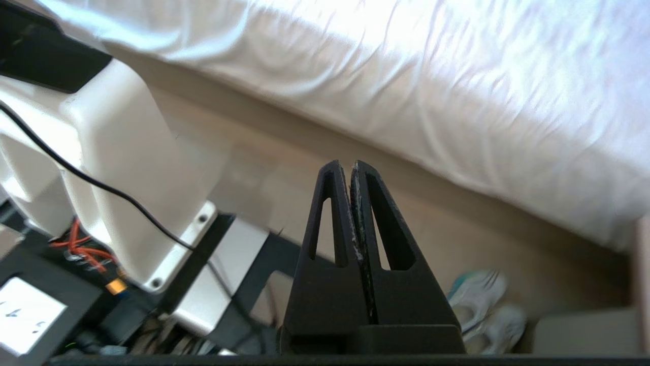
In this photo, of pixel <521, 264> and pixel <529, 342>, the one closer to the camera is pixel <529, 342>.
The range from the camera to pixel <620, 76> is 63.7 centimetres.
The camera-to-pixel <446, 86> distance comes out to 63.1 centimetres.
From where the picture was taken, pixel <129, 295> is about 43.9 centimetres away.
